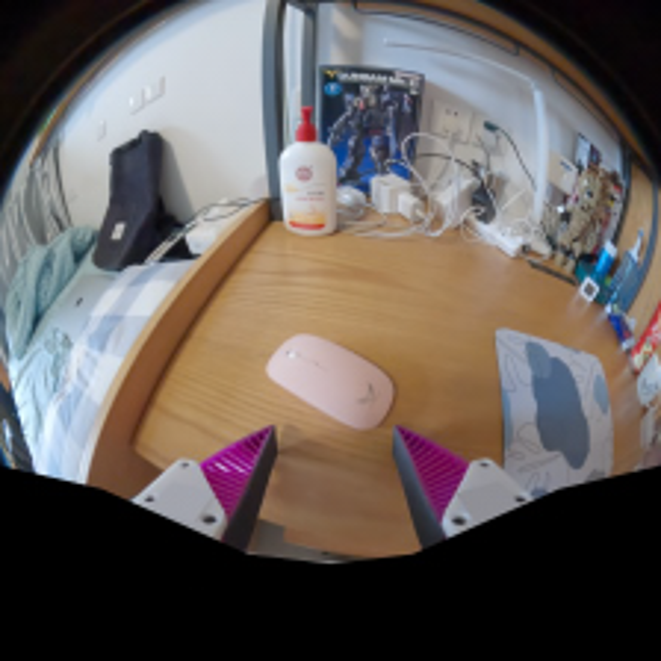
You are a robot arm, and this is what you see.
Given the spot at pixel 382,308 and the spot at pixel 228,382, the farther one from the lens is the spot at pixel 382,308.
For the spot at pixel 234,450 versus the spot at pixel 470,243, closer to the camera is the spot at pixel 234,450.
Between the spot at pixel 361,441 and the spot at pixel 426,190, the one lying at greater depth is the spot at pixel 426,190.
